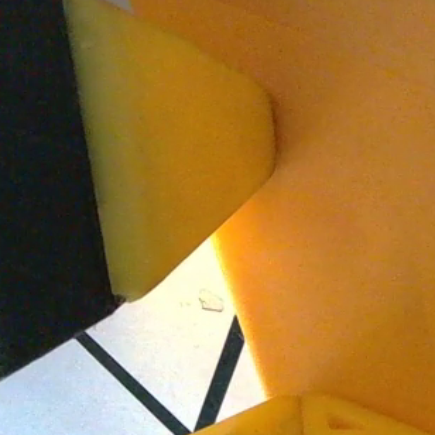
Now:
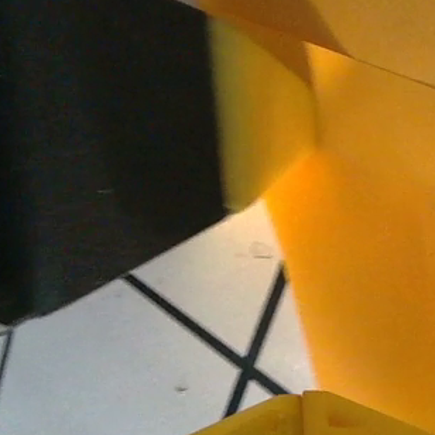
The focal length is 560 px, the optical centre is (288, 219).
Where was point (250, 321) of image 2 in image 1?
[203, 385]
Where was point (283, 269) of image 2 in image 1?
[238, 325]
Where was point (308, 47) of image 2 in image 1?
[262, 26]
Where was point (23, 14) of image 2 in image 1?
out of view
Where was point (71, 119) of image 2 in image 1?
out of view
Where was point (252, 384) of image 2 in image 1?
out of view
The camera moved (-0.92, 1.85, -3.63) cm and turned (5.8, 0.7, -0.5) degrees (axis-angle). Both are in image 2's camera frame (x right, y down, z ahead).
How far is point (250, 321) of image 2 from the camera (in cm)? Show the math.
In image 1: (203, 385)
Lens distortion: small
Corrected for the turn = (203, 385) rotated by (-5.8, -0.7, 0.5) degrees = (191, 448)
Disparity in y = 448 - 321 = 127 px
Pixels from centre = 448 - 219 = 229 px
Depth = (focal length × move down - pixels from centre × move ahead) / disparity = (560 × 1.85 - 229 × (-3.63)) / 127 = (1036 - (-831.27)) / 127 = 1867.27 / 127 = 14.7 cm
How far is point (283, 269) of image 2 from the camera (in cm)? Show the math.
In image 1: (238, 325)
Lens distortion: small
Corrected for the turn = (238, 325) rotated by (-5.8, -0.7, 0.5) degrees = (229, 385)
Disparity in y = 385 - 269 = 116 px
Pixels from centre = 385 - 219 = 166 px
Depth = (focal length × move down - pixels from centre × move ahead) / disparity = (560 × 1.85 - 166 × (-3.63)) / 116 = (1036 - (-602.58)) / 116 = 1638.58 / 116 = 14.1 cm
